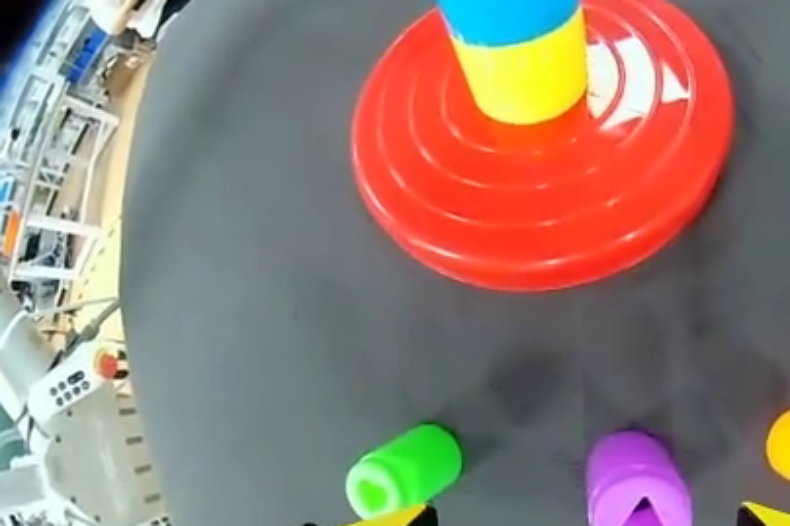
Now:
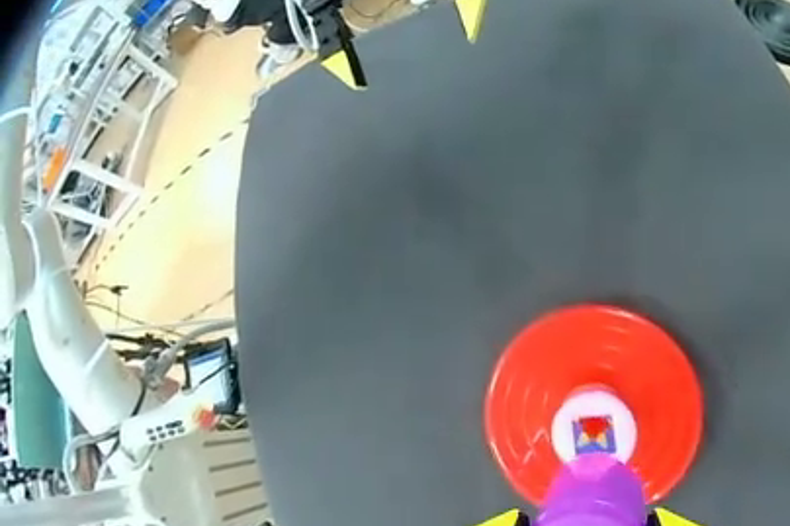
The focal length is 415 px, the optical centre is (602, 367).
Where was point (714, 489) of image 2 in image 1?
[774, 199]
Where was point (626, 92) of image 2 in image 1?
out of view
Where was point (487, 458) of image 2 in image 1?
[357, 222]
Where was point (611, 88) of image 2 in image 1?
out of view
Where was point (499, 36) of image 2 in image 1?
out of view
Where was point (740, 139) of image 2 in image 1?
out of view
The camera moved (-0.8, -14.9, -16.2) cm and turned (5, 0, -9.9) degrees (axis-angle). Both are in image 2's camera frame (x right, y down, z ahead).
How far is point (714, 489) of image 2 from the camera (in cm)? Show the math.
Same point in image 1: (774, 199)
Lens distortion: too large to triangulate
Estimated depth ≈ 32.8 cm
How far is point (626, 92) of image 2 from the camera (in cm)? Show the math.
Same point in image 1: out of view, so can't triangulate
Estimated depth ≈ 34.7 cm
